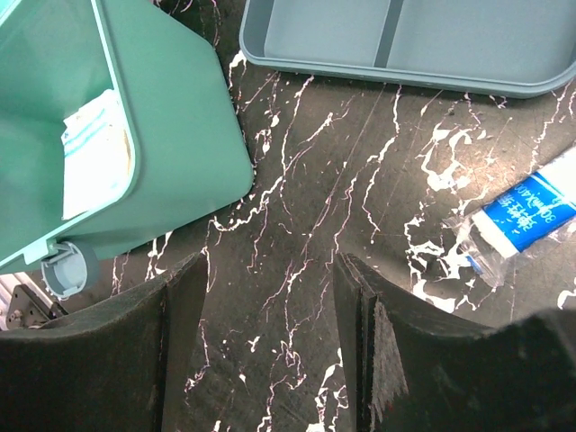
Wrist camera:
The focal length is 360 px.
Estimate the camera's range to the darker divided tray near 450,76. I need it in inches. 7.8
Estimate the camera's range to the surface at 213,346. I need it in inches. 12.5
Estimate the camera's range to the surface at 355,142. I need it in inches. 10.0
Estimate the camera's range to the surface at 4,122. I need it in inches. 12.7
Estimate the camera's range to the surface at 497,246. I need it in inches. 7.6
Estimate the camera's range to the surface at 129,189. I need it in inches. 7.2
